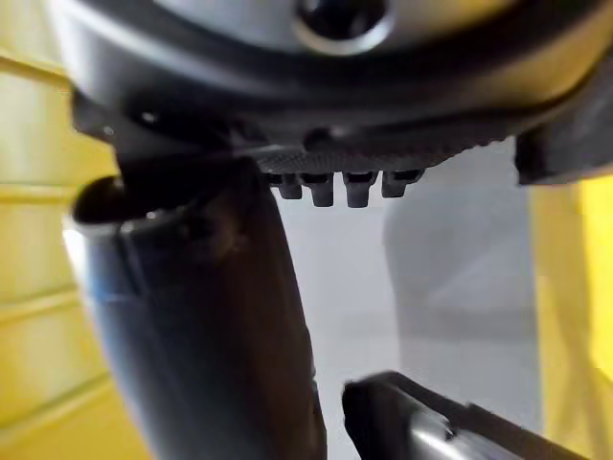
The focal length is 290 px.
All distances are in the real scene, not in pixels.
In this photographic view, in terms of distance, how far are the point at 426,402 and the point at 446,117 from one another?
0.220 feet

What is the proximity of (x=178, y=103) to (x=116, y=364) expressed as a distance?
0.048 metres

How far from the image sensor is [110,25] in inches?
1.97

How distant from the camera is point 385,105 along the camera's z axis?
6.3 cm

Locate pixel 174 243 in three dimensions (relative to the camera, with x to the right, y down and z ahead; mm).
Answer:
(-21, 1, 44)

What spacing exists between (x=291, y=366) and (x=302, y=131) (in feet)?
0.171

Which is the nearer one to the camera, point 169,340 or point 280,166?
point 169,340

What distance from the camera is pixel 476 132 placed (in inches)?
2.86

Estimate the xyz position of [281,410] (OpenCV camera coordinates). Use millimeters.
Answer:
(-7, 40, 66)

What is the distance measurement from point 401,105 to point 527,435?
0.079 metres

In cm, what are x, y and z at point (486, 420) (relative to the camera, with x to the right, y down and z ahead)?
(3.9, 4.1, 6.4)

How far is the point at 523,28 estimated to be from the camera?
0.054 m

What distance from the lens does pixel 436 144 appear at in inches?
3.05

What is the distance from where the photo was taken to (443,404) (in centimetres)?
6.8

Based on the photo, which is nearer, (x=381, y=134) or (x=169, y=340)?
(x=169, y=340)

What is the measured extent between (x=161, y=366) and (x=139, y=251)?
2.2 centimetres

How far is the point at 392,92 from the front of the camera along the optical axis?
0.201ft

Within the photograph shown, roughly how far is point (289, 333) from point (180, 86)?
2.06 inches

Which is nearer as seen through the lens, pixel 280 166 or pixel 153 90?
pixel 153 90

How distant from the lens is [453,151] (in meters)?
0.083

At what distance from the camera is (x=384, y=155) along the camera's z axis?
0.079 meters
